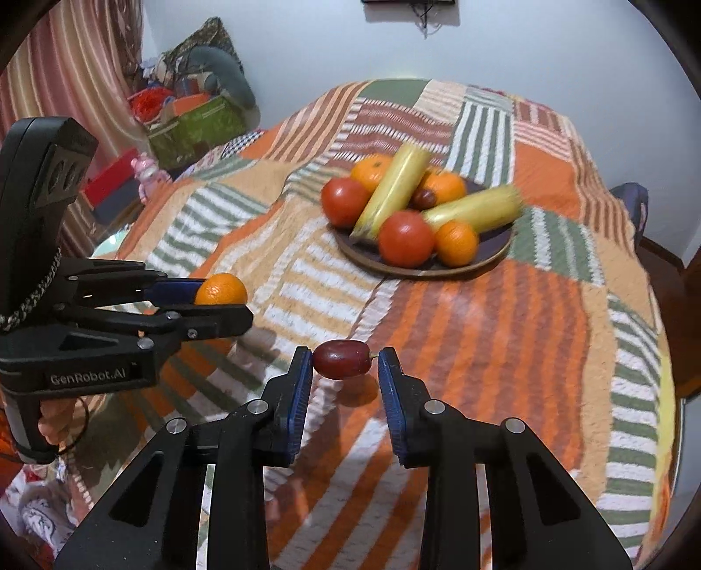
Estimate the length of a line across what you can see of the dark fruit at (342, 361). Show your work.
Actual span: about 1.8 cm
Edges: (342, 340), (342, 379)
Span in pixels = 379 - 340 = 39 px
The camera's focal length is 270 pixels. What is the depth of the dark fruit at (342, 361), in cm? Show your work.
Depth = focal length * actual span / span in pixels = 270 * 1.8 / 39 = 12.5 cm
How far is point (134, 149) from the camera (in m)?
0.691
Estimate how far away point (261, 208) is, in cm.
34.1
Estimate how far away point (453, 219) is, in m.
0.216
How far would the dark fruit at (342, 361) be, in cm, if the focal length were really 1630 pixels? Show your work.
Depth = focal length * actual span / span in pixels = 1630 * 1.8 / 39 = 75.2 cm
